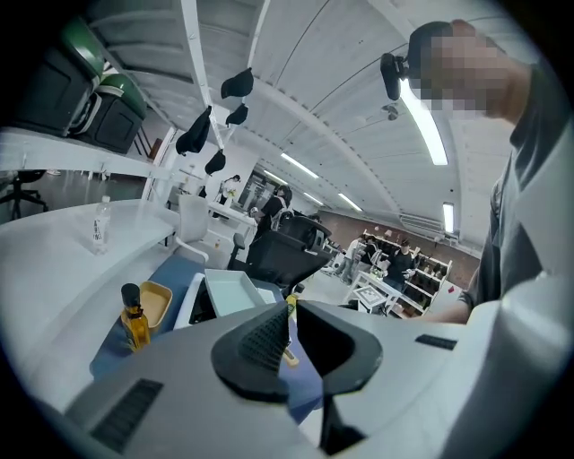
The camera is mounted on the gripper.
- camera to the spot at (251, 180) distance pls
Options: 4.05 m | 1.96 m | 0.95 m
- 4.05 m
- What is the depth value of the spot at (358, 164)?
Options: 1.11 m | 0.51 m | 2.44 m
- 2.44 m
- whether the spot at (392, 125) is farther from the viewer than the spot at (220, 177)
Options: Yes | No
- No
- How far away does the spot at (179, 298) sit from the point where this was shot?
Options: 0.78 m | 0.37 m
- 0.37 m
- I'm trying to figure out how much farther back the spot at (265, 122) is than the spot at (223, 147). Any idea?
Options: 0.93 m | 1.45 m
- 1.45 m
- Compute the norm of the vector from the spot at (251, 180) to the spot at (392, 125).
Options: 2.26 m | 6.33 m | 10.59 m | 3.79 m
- 3.79 m
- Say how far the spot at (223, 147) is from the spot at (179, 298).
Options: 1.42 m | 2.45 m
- 1.42 m
